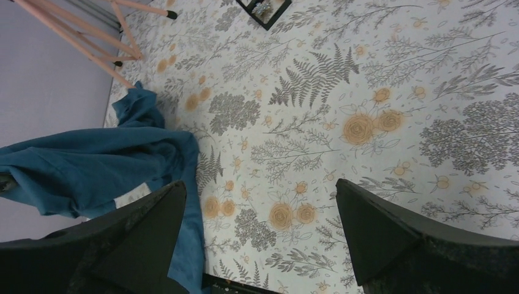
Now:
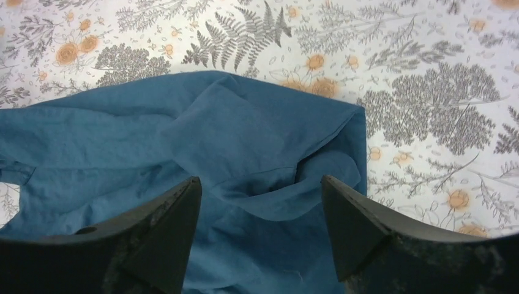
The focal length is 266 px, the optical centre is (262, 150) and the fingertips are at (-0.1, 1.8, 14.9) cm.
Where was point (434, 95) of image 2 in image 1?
[515, 120]
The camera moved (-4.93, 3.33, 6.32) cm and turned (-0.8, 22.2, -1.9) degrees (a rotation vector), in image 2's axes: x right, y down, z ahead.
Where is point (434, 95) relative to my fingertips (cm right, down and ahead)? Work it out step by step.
Match in image 1: (515, 120)
Lens distortion: small
With the camera's turn undone = (515, 120) rotated by (0.8, -22.2, 1.9) degrees = (367, 128)
Disparity in x = 367 - 434 = -67 px
Pixels from centre = 367 - 262 = 105 px
Depth = (focal length * move right - pixels from centre * move ahead) / disparity = (266 * (-4.93) - 105 * 6.32) / (-67) = (-1311.38 - 663.6) / (-67) = -1974.98 / (-67) = 29.5 cm
Right of the camera ≈ 19.4 cm
Down from the camera ≈ -6.1 cm
Offset = (right, down, depth) - fingertips = (19.4, -6.1, 29.5) - (-0.1, 1.8, 14.9) = (19.5, -7.9, 14.6) cm
Is that point where the fingertips would close? no
